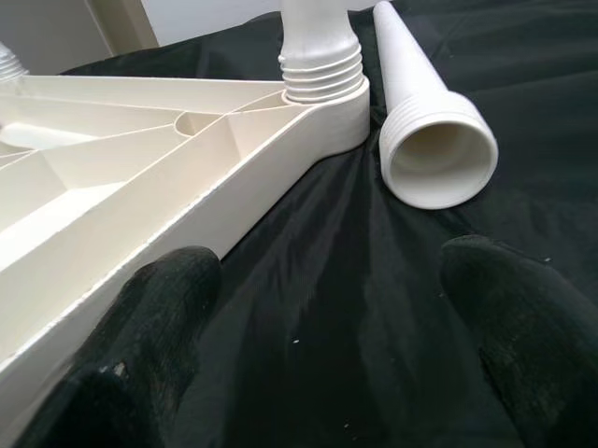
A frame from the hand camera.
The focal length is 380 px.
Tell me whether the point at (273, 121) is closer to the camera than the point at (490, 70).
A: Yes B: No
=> A
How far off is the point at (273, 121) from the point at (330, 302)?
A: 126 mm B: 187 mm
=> A
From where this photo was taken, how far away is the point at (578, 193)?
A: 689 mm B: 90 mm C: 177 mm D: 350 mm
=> C
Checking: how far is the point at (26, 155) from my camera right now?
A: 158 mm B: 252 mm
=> B
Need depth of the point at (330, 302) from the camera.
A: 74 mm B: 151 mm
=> B
